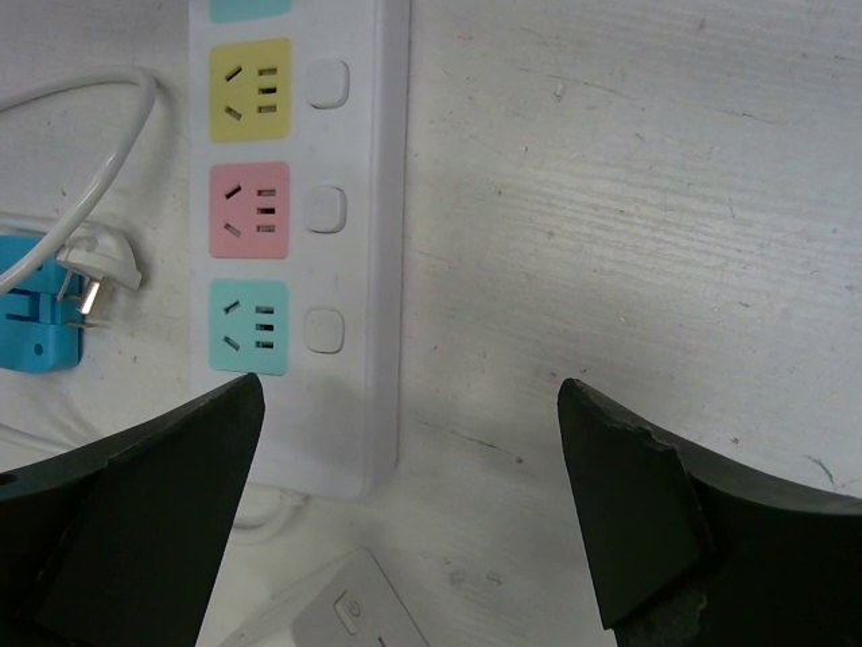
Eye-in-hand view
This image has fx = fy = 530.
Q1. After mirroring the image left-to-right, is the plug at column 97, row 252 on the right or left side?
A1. Right.

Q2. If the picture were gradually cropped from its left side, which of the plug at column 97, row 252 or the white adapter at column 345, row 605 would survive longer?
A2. The white adapter.

